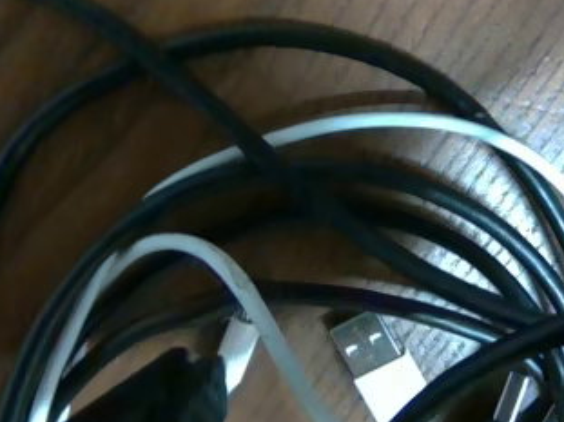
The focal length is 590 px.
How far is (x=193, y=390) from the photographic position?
83 millimetres

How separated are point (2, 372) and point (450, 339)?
9.8 cm

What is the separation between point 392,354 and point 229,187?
5.3 cm

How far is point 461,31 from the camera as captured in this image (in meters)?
0.118

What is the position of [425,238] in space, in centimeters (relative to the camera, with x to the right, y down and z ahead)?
(3.1, 0.6, 12.6)

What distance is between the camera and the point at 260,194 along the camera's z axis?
12.7 centimetres

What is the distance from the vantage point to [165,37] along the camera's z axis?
122 millimetres

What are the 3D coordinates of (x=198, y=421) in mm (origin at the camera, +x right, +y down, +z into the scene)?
(-11, 29, 86)

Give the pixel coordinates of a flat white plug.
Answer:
(363,348)

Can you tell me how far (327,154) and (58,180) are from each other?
55 millimetres

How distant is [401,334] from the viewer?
0.445 feet

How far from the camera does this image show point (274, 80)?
0.123 meters

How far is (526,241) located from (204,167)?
7.0 cm

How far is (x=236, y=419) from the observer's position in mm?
142

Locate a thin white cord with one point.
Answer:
[354,124]

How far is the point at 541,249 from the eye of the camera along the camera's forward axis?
128mm
